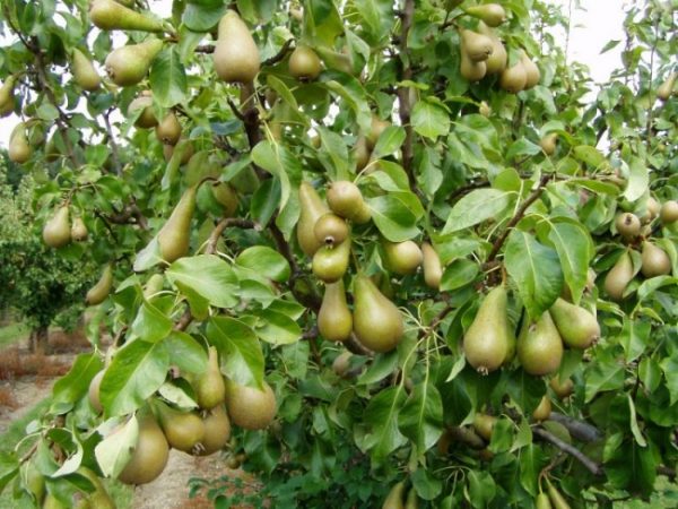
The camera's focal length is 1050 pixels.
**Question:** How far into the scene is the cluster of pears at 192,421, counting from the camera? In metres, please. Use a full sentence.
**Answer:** The cluster of pears at 192,421 sits 1.06 m from the camera.

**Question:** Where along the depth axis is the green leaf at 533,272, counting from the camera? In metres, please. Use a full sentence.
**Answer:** The green leaf at 533,272 has a depth from the camera of 1.12 m.

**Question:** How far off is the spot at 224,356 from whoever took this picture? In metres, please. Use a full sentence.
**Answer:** The camera's distance to the spot at 224,356 comes out to 1.09 m.

